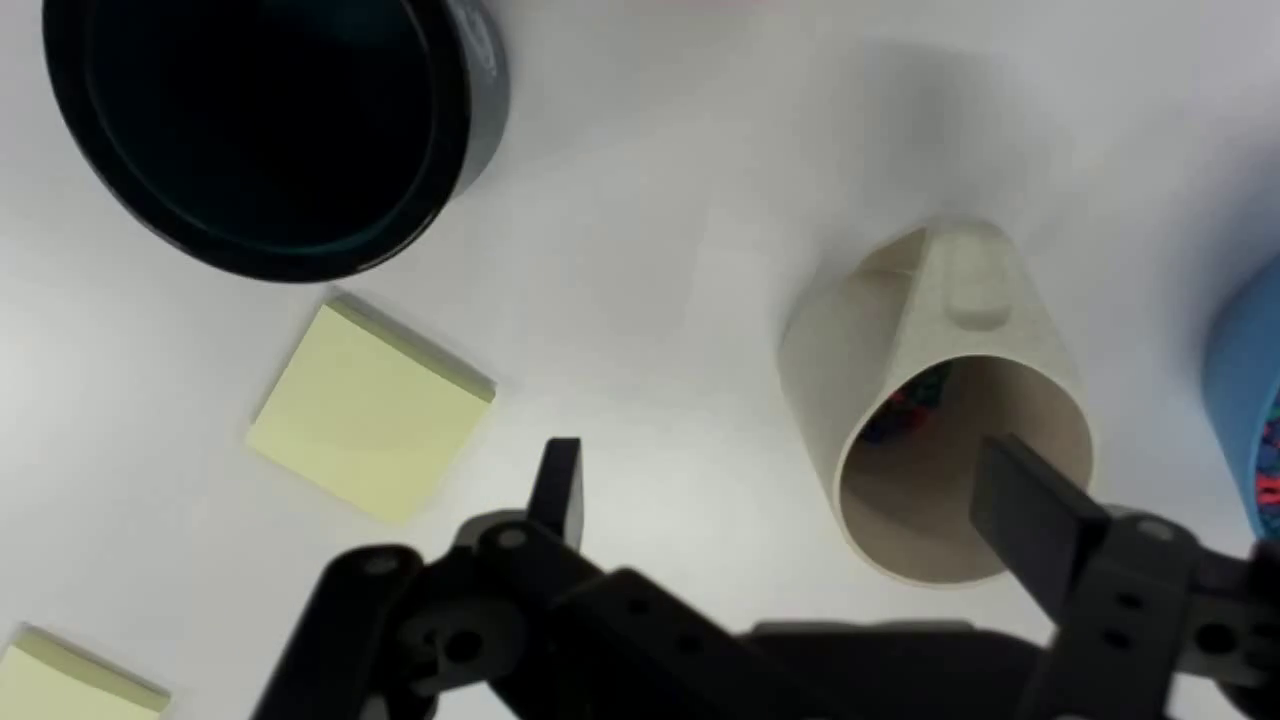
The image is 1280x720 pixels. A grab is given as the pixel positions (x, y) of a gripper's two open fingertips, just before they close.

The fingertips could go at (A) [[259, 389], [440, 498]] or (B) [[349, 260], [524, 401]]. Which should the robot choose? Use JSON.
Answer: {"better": "A", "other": "slips"}

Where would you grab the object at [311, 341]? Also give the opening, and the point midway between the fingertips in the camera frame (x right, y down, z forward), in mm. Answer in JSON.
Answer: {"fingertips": [[276, 358], [464, 465]], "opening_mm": 90, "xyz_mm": [-118, 21, 318]}

